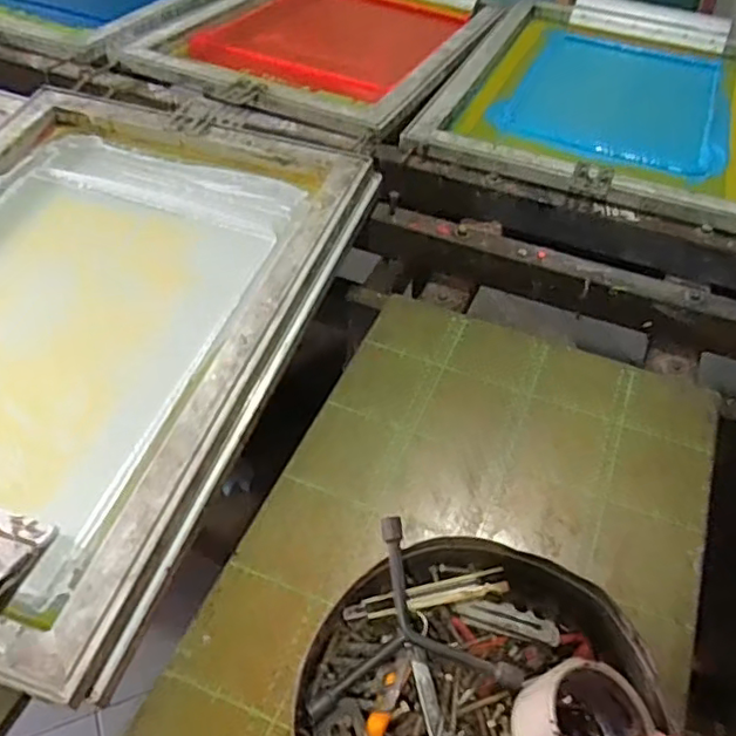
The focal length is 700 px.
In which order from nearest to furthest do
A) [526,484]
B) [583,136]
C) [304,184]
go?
1. [526,484]
2. [304,184]
3. [583,136]

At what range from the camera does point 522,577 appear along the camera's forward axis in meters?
0.586

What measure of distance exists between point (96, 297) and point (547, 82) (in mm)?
843

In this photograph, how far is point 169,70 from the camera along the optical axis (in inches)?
43.30

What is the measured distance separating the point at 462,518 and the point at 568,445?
0.148m

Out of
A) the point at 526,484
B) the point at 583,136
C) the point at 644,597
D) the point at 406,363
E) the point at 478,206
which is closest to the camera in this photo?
the point at 644,597

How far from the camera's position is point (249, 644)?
0.570 metres

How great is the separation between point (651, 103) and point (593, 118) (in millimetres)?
128

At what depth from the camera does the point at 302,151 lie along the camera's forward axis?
2.913 ft

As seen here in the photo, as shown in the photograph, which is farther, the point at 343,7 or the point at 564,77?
the point at 343,7

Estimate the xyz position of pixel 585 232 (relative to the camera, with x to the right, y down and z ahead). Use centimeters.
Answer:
(29.8, -18.5, 95.2)

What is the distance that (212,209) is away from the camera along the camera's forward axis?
33.76 inches

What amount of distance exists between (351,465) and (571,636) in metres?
0.256

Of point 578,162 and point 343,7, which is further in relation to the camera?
point 343,7

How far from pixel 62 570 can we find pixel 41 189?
1.628ft

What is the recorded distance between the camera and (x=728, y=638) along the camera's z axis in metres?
1.197

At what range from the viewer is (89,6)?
4.506ft

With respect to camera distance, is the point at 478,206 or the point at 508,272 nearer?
the point at 508,272

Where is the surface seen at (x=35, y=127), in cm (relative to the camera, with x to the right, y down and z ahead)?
(-42.9, -31.1, 92.2)

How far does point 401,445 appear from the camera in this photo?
70.9cm

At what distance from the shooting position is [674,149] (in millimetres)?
1071

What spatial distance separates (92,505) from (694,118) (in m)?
1.083

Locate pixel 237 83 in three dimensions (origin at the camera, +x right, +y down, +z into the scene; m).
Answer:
(-0.195, -0.425, 1.061)
